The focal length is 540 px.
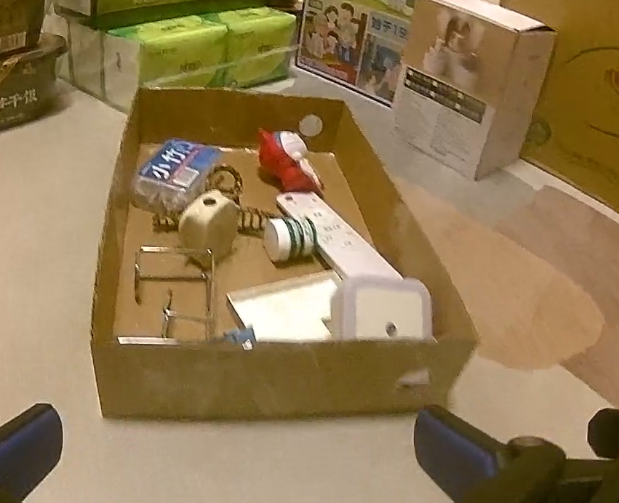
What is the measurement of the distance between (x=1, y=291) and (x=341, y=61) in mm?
563

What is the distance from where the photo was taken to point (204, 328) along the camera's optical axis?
0.347m

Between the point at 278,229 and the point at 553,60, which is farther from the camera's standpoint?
the point at 553,60

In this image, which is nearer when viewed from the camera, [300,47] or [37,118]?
[37,118]

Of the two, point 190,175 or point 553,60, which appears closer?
point 190,175

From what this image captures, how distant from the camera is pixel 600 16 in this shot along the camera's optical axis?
1.733 feet

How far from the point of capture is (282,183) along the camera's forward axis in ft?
1.657

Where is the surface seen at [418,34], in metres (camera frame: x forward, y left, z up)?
(0.568, -0.127, 0.242)

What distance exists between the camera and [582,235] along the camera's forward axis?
0.544 m

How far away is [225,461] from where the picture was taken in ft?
0.902

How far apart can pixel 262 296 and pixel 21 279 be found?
0.177 m

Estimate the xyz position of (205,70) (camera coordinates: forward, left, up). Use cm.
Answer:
(61.2, 11.9, 21.6)

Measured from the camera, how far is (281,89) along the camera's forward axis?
2.315 ft

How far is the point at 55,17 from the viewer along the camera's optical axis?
23.22 inches

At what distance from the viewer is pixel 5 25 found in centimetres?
46.7

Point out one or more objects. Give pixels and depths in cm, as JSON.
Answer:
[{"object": "box", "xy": [276, 379], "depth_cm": 27.9}]

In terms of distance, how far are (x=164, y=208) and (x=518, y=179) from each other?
42.1 cm

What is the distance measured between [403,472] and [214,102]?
0.383 metres
